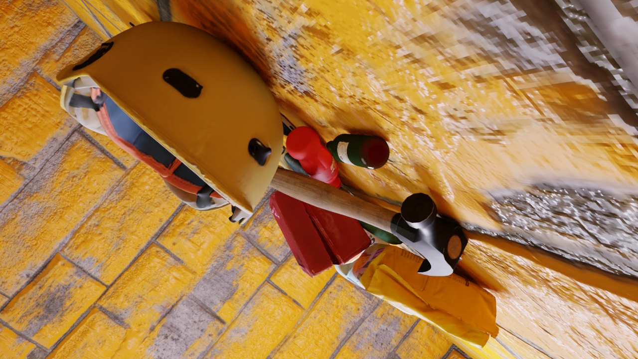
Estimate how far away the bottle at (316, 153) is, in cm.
52.6
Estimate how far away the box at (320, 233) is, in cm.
64.8
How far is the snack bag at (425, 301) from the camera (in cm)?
61.3
